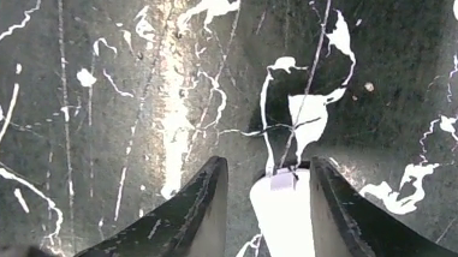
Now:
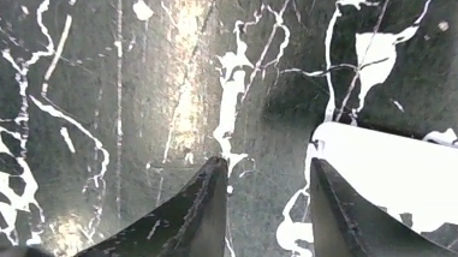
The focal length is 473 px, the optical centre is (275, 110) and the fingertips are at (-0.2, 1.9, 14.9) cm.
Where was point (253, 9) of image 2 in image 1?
[189, 74]
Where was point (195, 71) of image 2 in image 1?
[139, 133]
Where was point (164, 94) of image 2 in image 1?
[111, 155]
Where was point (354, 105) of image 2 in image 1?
[291, 161]
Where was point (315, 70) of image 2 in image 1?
[253, 130]
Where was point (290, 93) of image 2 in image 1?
[231, 152]
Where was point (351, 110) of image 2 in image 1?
[289, 166]
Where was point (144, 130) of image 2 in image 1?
[95, 189]
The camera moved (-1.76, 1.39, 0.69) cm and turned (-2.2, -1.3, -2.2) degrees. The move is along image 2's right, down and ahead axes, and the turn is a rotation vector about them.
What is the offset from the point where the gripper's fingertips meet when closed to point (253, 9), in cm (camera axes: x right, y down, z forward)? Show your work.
In image 1: (189, 74)
Lens distortion: small
Corrected for the turn = (189, 74) rotated by (2.2, 1.3, 2.2) degrees = (202, 53)
Parallax in x = 202 - 253 = -51 px
Pixels from centre = 202 - 275 = -73 px
Depth = (focal length * move right - pixels from centre * move ahead) / parallax = (473 * (-1.76) - (-73) * 0.69) / (-51) = (-832.48 - (-50.37)) / (-51) = -782.11 / (-51) = 15.3 cm
Right of the camera = (x - centre x) * depth / focal length = (253 - 275) * 15.3 / 473 = -0.7 cm
Down from the camera = (y - centre y) * depth / focal length = (9 - 110) * 15.3 / 473 = -3.3 cm
From the fingertips = (right, down, depth) - fingertips = (-0.7, -3.3, 15.3) - (-0.2, 1.9, 14.9) = (-0.5, -5.2, 0.4) cm
Between the fingers? no
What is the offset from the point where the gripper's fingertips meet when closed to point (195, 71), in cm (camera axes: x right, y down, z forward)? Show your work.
In image 1: (139, 133)
Lens distortion: small
Corrected for the turn = (139, 133) rotated by (2.2, 1.3, 2.2) degrees = (150, 110)
Parallax in x = 150 - 195 = -45 px
Pixels from centre = 150 - 275 = -125 px
Depth = (focal length * move right - pixels from centre * move ahead) / parallax = (473 * (-1.76) - (-125) * 0.69) / (-45) = (-832.48 - (-86.25)) / (-45) = -746.23 / (-45) = 16.6 cm
Right of the camera = (x - centre x) * depth / focal length = (195 - 275) * 16.6 / 473 = -2.8 cm
Down from the camera = (y - centre y) * depth / focal length = (71 - 110) * 16.6 / 473 = -1.4 cm
From the fingertips = (right, down, depth) - fingertips = (-2.8, -1.4, 16.6) - (-0.2, 1.9, 14.9) = (-2.6, -3.3, 1.7) cm
Between the fingers? no
